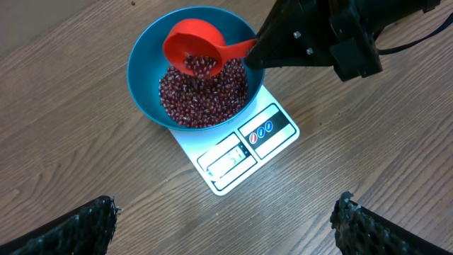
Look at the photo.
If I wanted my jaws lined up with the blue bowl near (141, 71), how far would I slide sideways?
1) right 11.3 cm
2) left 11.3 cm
2
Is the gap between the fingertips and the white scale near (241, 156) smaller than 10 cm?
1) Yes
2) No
2
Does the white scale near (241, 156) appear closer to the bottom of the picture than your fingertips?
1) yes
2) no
2
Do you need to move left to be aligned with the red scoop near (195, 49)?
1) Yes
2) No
1
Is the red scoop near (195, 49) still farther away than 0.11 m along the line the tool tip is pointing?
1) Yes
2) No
1
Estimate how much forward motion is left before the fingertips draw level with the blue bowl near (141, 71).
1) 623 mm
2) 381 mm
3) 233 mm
3
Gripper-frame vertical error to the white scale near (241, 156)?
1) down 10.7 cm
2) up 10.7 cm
1
